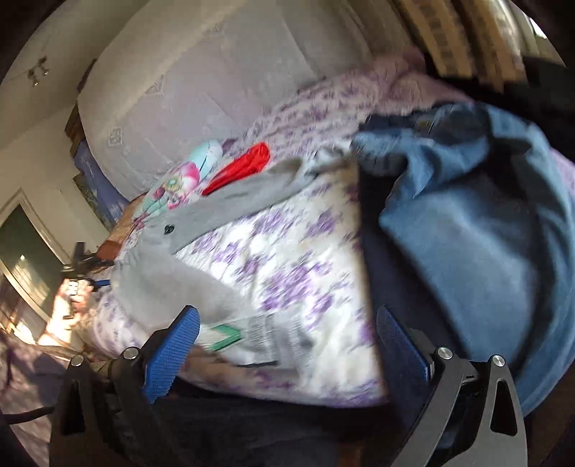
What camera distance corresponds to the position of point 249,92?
78.9cm

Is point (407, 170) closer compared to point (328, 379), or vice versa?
point (328, 379)

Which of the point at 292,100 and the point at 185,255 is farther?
the point at 292,100

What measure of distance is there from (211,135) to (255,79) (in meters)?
0.39

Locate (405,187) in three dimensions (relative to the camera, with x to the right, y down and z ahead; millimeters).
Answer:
(114, -55, 188)

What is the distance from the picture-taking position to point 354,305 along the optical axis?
181mm

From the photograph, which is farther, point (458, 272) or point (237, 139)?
point (237, 139)

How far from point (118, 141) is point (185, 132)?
532 millimetres

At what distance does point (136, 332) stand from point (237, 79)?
3.238 feet

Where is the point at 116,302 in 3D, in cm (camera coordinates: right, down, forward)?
(-44.6, 15.1, 43.1)

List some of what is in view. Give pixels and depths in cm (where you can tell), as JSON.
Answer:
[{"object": "quilted headboard", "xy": [215, 72], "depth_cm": 73.5}, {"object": "pants", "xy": [172, 272]}]

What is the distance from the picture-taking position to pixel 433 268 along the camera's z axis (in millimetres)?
136

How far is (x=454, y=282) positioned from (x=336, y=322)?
0.333 feet

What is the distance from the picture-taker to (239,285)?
0.27 m

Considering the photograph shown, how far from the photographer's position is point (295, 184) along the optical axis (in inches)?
15.67

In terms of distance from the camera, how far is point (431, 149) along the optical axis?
0.18 meters

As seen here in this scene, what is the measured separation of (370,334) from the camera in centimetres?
15.6

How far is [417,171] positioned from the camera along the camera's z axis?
7.23 inches
